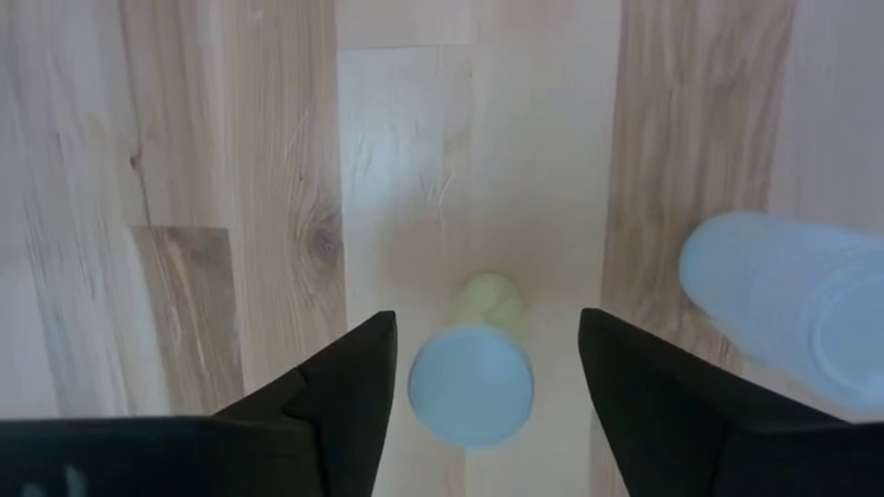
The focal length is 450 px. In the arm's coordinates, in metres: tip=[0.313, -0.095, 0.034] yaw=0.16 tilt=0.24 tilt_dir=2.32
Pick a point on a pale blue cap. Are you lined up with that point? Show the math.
Pale blue cap: pixel (471, 373)
Going straight down, the gripper lands at: (487, 331)
Offset right in the image ≈ -0.002 m
Offset up in the image ≈ -0.003 m
Image right, in the arm's axes = (cos(yaw), sin(yaw)) = (cos(0.16), sin(0.16)) = (0.987, 0.159)
Image up, in the arm's axes = (-sin(yaw), cos(yaw)) = (-0.159, 0.987)
Move = offset right * image right + offset up * image up = -0.002 * (0.987, 0.159) + (-0.003) * (-0.159, 0.987) = (-0.001, -0.003) m
Goal = tip + move = (0.313, -0.095) + (-0.001, -0.003) = (0.312, -0.098) m
Distance to move = sqrt((-0.001)^2 + (-0.003)^2) = 0.003 m
Lined up (within 0.02 m)? 0.003 < 0.02, so yes
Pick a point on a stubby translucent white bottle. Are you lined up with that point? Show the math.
Stubby translucent white bottle: pixel (794, 311)
Going straight down, the gripper lands at: (487, 331)
Offset right in the image ≈ 0.059 m
Offset up in the image ≈ 0.011 m
Image right, in the arm's axes = (cos(yaw), sin(yaw)) = (cos(0.16), sin(0.16)) = (0.987, 0.159)
Image up, in the arm's axes = (-sin(yaw), cos(yaw)) = (-0.159, 0.987)
Move = offset right * image right + offset up * image up = 0.059 * (0.987, 0.159) + 0.011 * (-0.159, 0.987) = (0.056, 0.020) m
Goal = tip + move = (0.313, -0.095) + (0.056, 0.020) = (0.369, -0.075) m
Distance to move = sqrt(0.056^2 + 0.020^2) = 0.059 m
Lined up (within 0.02 m)? 0.059 >= 0.02, so no
